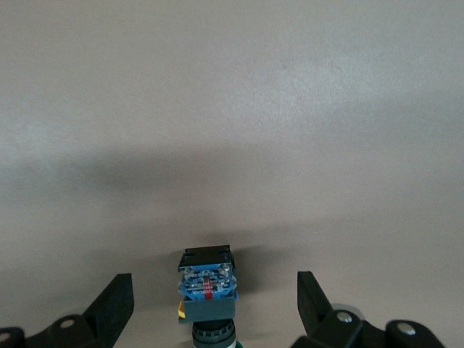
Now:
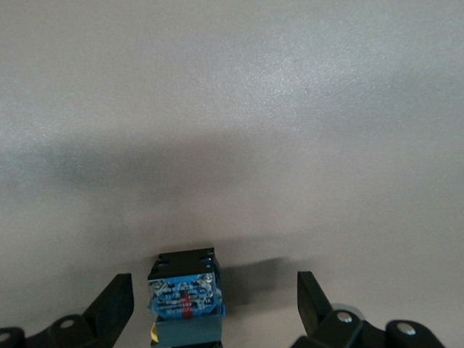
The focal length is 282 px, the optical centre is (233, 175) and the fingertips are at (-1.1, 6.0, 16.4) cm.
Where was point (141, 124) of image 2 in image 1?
[157, 139]
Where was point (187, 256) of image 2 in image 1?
[208, 250]
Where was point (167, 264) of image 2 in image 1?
[192, 256]
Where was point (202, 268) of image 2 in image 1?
[221, 259]
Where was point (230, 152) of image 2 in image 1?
[240, 161]
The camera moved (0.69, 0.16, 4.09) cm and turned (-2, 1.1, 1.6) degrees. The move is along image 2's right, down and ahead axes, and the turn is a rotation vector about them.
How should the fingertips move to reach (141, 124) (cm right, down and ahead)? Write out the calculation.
Match in image 1: (157, 139)
Lens distortion: small
Without the rotation = (157, 139) rotated by (2, -1.1, -1.6) degrees = (150, 131)
Shift in x = 150 − 141 = 9 px, too small to triangulate
Depth by eye ≈ 14.4 cm
Right of the camera = (x − centre x) × depth / focal length = (141 − 233) × 14.4 / 282 = -4.7 cm
Down from the camera = (y − centre y) × depth / focal length = (124 − 175) × 14.4 / 282 = -2.6 cm
Offset = (right, down, depth) − fingertips = (-4.7, -2.6, 14.4) − (-1.1, 6.0, 16.4) = (-3.6, -8.6, -2.0) cm
Between the fingers? no
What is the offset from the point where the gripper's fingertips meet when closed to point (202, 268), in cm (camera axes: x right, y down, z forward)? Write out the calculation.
Match in image 1: (221, 259)
Lens distortion: small
Without the rotation = (221, 259) rotated by (2, -1.1, -1.6) degrees = (218, 249)
Shift in y = 249 − 268 = -19 px
Pixels from centre = 249 − 175 = 74 px
Depth = (focal length × move down − pixels from centre × move ahead) / shift = (282 × 0.16 − 74 × 4.09) / (-19) = (45.12 − 302.66) / (-19) = -257.54 / (-19) = 13.6 cm
Right of the camera = (x − centre x) × depth / focal length = (202 − 233) × 13.6 / 282 = -1.5 cm
Down from the camera = (y − centre y) × depth / focal length = (268 − 175) × 13.6 / 282 = 4.5 cm
Offset = (right, down, depth) − fingertips = (-1.5, 4.5, 13.6) − (-1.1, 6.0, 16.4) = (-0.4, -1.5, -2.8) cm
Between the fingers? maybe
